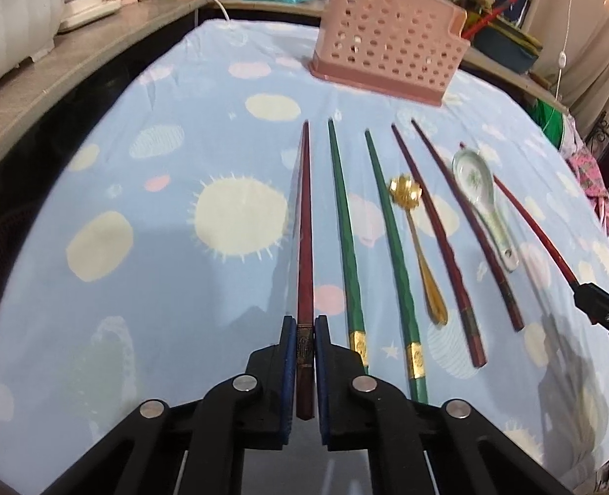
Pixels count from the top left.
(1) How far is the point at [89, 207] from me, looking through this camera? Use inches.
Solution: 6.8 in
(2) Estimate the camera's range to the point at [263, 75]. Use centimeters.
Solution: 30.6 cm
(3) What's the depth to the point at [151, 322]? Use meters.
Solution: 0.142 m
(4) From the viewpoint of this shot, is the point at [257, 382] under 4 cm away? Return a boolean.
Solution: false
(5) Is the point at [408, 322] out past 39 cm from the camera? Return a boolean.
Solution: false
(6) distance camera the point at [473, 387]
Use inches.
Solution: 5.9 in
